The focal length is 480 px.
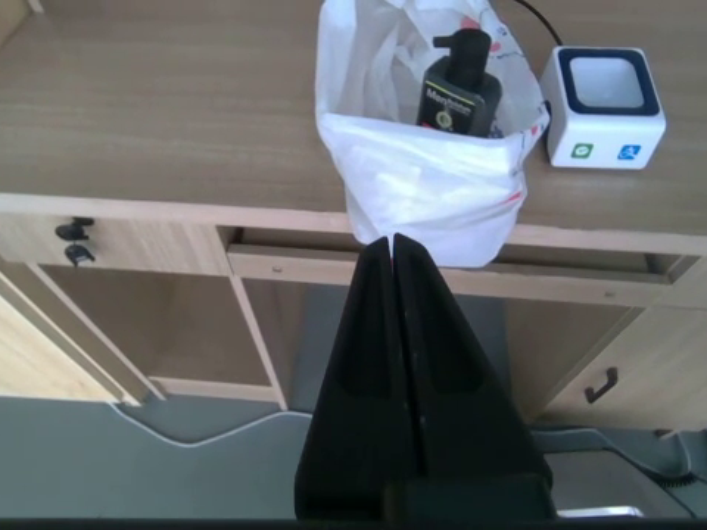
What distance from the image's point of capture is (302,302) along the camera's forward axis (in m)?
1.085

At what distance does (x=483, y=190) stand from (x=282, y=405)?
0.763m

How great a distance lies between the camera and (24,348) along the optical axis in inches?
28.90

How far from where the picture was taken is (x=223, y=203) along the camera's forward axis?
1.436 ft

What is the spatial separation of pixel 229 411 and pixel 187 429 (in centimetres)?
9.1

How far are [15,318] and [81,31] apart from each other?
39.5cm

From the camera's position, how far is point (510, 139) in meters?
0.340

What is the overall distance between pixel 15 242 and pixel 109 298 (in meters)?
0.255

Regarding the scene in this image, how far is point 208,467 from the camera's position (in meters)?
0.951

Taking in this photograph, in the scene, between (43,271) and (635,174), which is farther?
(43,271)

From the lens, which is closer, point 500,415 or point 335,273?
point 500,415

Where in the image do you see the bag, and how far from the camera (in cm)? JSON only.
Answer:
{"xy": [417, 192], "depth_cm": 36.0}

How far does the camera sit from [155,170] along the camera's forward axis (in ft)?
1.513

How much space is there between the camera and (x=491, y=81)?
0.388 metres

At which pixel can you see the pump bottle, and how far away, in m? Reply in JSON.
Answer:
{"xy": [457, 89], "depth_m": 0.382}

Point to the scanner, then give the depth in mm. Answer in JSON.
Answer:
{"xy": [604, 108], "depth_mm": 436}

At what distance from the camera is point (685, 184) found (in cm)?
47.3

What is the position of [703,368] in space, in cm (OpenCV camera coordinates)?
(49.4, 14.7, 68.3)

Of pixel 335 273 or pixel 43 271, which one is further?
pixel 43 271

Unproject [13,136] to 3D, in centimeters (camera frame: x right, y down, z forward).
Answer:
(-35.0, -13.3, 48.2)
